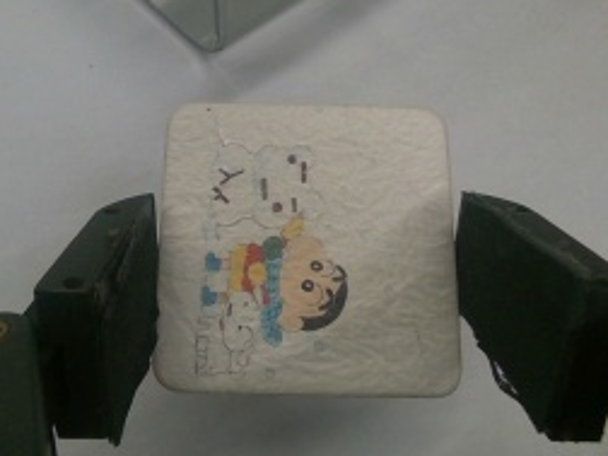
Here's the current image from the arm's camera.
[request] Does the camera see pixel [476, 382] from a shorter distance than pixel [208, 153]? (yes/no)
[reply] No
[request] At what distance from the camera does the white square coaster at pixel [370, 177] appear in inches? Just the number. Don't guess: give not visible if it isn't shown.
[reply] 3.8
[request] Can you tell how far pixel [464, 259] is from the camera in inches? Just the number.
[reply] 3.7
